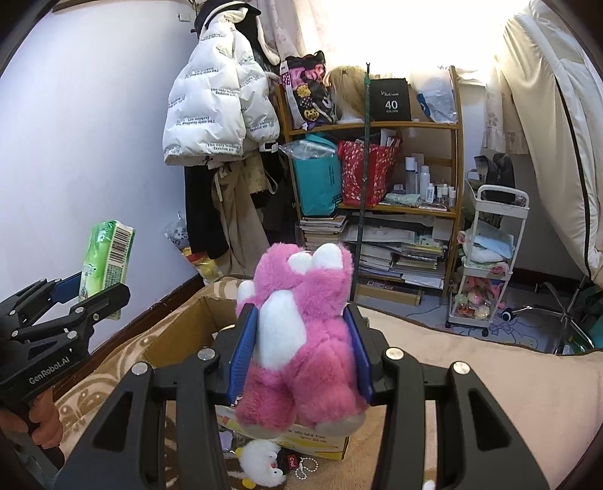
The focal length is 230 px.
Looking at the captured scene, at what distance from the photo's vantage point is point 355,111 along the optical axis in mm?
753

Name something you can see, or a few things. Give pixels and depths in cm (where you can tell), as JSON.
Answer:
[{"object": "white plush toy", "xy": [260, 464]}, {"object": "wooden shelf", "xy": [402, 211], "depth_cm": 80.8}, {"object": "pink plush bear", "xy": [302, 336], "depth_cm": 9.5}, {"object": "white cart", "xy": [486, 264], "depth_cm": 58.6}]

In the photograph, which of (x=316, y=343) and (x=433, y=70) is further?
(x=433, y=70)

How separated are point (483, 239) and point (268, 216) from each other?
93.9 cm

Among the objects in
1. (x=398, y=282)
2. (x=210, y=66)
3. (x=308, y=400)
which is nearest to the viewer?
(x=308, y=400)

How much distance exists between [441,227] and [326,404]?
3.101ft

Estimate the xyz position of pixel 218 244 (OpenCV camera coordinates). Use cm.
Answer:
(-37.9, -2.5, 104.1)

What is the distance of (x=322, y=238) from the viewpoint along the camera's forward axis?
1017mm

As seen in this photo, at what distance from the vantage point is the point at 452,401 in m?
0.050

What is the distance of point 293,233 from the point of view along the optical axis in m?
1.143

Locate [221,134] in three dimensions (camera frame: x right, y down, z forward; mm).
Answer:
(-252, -373, 654)

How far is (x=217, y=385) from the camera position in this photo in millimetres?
63

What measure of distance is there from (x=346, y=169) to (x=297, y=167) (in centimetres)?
19.3

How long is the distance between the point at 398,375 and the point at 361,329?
29mm

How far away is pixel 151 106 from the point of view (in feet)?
2.743

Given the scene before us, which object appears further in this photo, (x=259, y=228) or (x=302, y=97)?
(x=259, y=228)

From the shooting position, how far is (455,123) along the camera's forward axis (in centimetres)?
56.2

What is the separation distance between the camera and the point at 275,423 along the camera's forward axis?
0.080 m
